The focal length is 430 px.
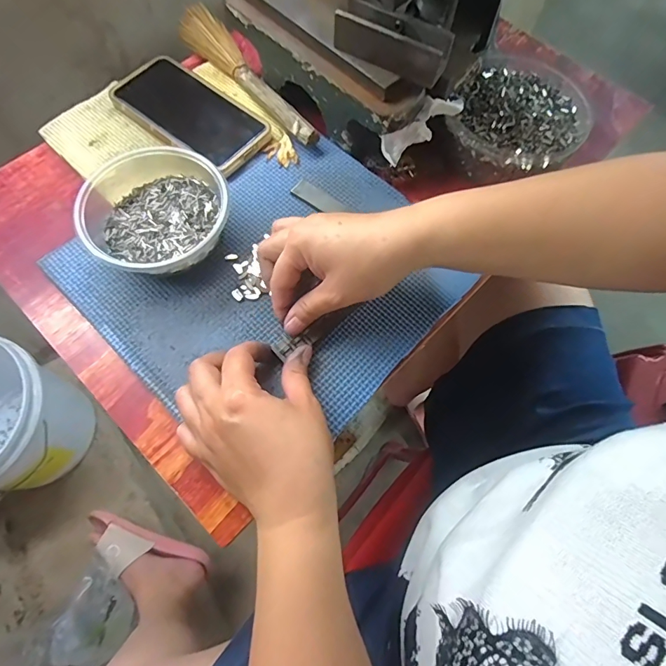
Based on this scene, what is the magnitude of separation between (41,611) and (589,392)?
1037 millimetres

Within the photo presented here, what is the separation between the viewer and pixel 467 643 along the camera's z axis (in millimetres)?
194

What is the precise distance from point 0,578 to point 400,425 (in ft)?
2.874

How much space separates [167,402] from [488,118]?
380 millimetres

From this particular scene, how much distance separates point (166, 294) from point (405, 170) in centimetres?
24.1

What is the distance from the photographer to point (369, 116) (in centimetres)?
36.1

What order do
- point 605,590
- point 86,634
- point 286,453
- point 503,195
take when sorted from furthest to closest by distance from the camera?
point 86,634, point 503,195, point 286,453, point 605,590

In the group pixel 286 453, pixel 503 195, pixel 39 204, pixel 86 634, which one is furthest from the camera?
pixel 86 634

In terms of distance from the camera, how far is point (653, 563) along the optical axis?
17.5 centimetres

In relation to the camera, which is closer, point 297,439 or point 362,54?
point 297,439

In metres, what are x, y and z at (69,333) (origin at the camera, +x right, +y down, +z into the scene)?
(-0.213, 0.000, 0.347)

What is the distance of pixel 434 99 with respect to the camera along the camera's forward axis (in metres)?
0.375

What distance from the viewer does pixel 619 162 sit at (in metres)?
0.270

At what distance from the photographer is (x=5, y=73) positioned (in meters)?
0.524

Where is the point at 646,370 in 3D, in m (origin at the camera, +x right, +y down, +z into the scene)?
(0.500, 0.060, 0.687)

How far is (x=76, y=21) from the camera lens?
0.533 m

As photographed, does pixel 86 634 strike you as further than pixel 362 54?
Yes

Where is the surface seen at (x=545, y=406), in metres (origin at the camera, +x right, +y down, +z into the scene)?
(0.225, 0.078, 0.456)

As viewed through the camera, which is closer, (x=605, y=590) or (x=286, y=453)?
(x=605, y=590)

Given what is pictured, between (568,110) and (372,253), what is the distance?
0.297 metres

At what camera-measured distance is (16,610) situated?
0.803 m

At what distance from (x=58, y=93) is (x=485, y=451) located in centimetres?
75.8

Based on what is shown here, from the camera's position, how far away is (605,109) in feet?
1.540
